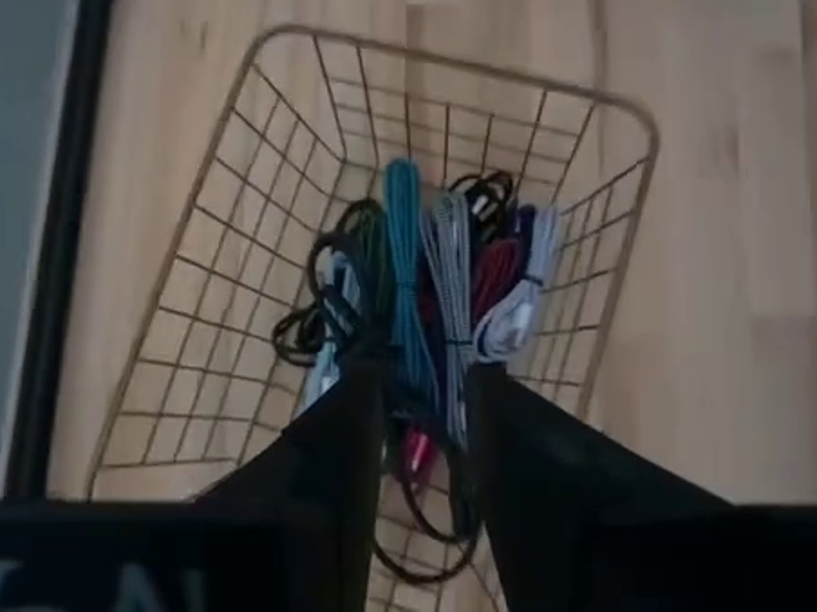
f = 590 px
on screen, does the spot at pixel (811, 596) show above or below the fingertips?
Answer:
Below.
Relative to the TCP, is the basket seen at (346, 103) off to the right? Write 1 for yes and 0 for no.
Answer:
0
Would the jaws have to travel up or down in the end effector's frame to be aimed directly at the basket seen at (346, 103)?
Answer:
Up.
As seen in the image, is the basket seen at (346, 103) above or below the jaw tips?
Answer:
Above.
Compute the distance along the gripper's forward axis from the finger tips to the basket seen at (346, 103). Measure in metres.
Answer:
~0.366m.
